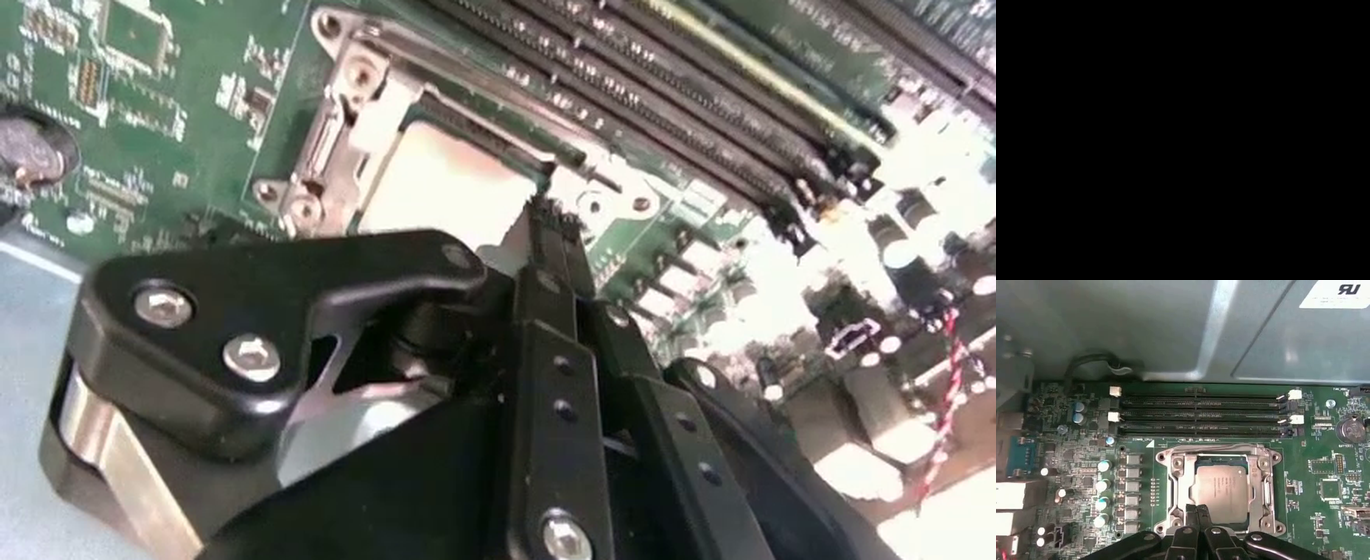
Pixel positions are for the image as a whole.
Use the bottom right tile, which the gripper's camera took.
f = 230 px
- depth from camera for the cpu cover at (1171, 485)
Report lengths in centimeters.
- Maybe 18.1 cm.
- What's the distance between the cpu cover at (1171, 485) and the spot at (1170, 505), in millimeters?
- I'd say 15 mm.
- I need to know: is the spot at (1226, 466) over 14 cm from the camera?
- Yes
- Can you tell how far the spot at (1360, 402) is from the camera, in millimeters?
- Maybe 203 mm.
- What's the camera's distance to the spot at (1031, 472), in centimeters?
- The depth is 18.2 cm.
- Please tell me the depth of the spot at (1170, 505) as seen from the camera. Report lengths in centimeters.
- Around 17.7 cm.
